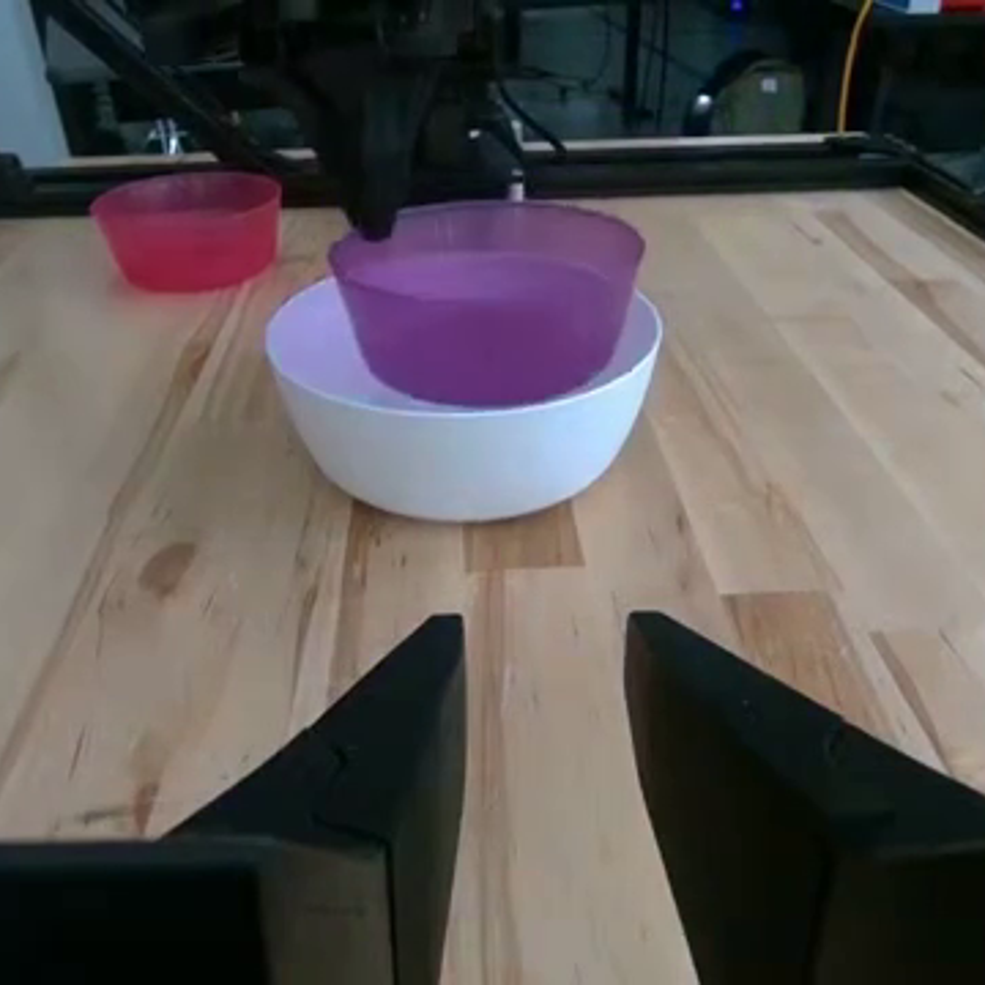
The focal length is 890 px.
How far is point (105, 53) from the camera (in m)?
0.651
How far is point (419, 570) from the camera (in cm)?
32.9
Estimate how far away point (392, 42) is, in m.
0.315
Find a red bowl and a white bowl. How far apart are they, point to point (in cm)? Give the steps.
Red bowl: pixel (187, 222), depth ≈ 53.7 cm
White bowl: pixel (430, 461), depth ≈ 32.2 cm
Difference across the image ≈ 22.0 cm
Depth difference = 53.7 - 32.2 = 21.5 cm
Distance = √(difference across the image² + depth difference²) = √(22.0² + 21.5²) = 30.8 cm
